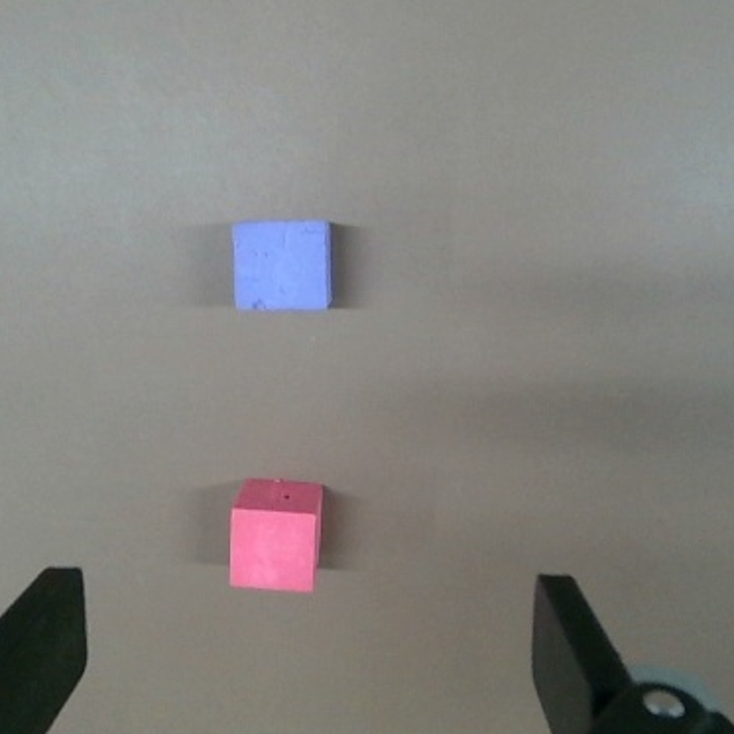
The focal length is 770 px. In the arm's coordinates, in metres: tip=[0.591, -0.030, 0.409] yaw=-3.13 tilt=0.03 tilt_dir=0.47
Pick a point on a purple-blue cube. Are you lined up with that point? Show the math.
Purple-blue cube: pixel (280, 256)
Spot straight below the gripper: (358, 357)
Gap right in the image ≈ -0.048 m
Gap up in the image ≈ 0.077 m
Image right, in the arm's axes = (cos(yaw), sin(yaw)) = (cos(-3.13), sin(-3.13)) = (-1.000, -0.012)
Image up, in the arm's axes = (-sin(yaw), cos(yaw)) = (0.012, -1.000)
Move = gap right · image right + gap up · image up = -0.048 · (-1.000, -0.012) + 0.077 · (0.012, -1.000) = (0.049, -0.076) m
Target = tip + move = (0.591, -0.030) + (0.049, -0.076) = (0.640, -0.106) m
Distance to move = √(0.049² + (-0.076)²) = 0.090 m
Lined up (within 0.02 m)? 0.090 ≥ 0.02, so no
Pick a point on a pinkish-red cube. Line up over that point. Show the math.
Pinkish-red cube: pixel (276, 518)
Spot straight below the gripper: (358, 357)
Gap right in the image ≈ -0.057 m
Gap up in the image ≈ -0.106 m
Image right, in the arm's axes = (cos(yaw), sin(yaw)) = (cos(-3.13), sin(-3.13)) = (-1.000, -0.012)
Image up, in the arm's axes = (-sin(yaw), cos(yaw)) = (0.012, -1.000)
Move = gap right · image right + gap up · image up = -0.057 · (-1.000, -0.012) + (-0.106) · (0.012, -1.000) = (0.056, 0.107) m
Target = tip + move = (0.591, -0.030) + (0.056, 0.107) = (0.647, 0.077) m
Distance to move = √(0.056² + 0.107²) = 0.121 m
Lined up to begin with (within 0.02 m)? 0.121 ≥ 0.02, so no
